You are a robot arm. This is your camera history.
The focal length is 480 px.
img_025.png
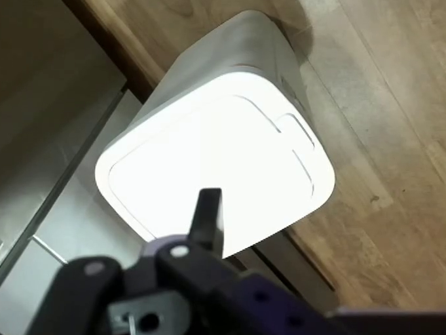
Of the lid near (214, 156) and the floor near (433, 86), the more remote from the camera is the floor.
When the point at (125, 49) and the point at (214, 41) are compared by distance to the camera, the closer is the point at (214, 41).
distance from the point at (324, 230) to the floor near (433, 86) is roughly 2.0 ft
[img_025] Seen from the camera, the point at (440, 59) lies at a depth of 4.2 ft.
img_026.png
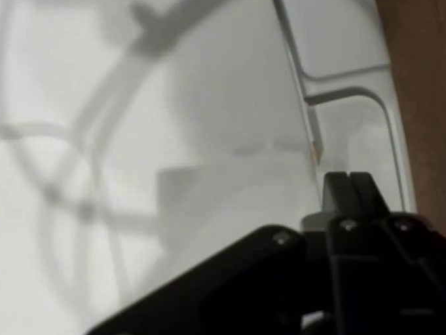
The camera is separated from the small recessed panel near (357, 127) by 0.6 ft.
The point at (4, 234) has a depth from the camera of 0.6 ft.
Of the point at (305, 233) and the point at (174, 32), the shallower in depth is the point at (305, 233).
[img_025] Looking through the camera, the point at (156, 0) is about 4.2 ft away.
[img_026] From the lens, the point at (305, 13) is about 0.6 ft away.
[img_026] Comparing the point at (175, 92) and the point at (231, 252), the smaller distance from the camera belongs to the point at (231, 252).
